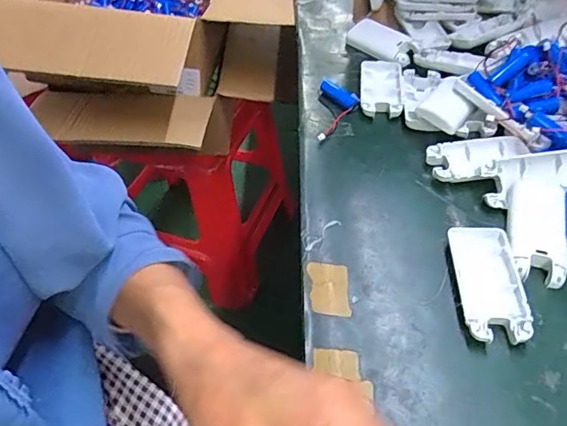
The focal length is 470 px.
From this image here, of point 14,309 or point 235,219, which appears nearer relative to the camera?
point 14,309

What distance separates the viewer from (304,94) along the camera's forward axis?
0.524 meters

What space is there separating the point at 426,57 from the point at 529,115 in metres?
0.148

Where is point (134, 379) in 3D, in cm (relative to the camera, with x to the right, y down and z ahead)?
(-12.8, 14.4, 42.3)

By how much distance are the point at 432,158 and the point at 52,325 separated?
33.8 centimetres

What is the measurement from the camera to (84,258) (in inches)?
11.33

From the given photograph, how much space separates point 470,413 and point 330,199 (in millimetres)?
198

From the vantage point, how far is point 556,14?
544 mm

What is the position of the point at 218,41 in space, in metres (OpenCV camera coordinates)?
(-0.125, -0.330, 0.905)

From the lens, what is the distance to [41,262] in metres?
0.264

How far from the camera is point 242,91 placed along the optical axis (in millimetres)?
770

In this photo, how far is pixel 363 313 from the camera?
0.348m

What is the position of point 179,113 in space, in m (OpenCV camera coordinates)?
(-0.173, -0.166, 0.790)

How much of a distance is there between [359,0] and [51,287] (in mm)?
511

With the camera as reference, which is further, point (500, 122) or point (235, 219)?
point (235, 219)

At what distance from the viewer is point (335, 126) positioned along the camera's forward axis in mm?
480

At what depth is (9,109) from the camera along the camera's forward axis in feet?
0.690

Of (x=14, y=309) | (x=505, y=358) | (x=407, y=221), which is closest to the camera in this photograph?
(x=14, y=309)

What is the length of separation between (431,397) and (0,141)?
28.4 cm

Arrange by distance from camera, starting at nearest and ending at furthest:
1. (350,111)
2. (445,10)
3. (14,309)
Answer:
(14,309) < (350,111) < (445,10)

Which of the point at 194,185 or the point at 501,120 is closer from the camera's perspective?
the point at 501,120

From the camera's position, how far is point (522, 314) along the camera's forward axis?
0.326m

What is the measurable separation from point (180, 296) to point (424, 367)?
171 mm
